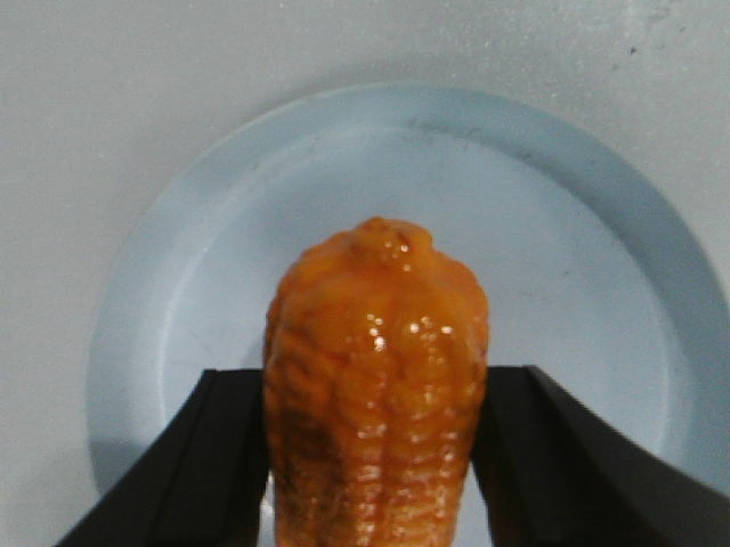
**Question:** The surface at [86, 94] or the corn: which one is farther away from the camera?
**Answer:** The surface at [86, 94].

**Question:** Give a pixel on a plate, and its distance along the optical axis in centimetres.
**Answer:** [229, 228], 16.9 centimetres

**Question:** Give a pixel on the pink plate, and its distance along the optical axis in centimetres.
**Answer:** I don't see a pink plate.

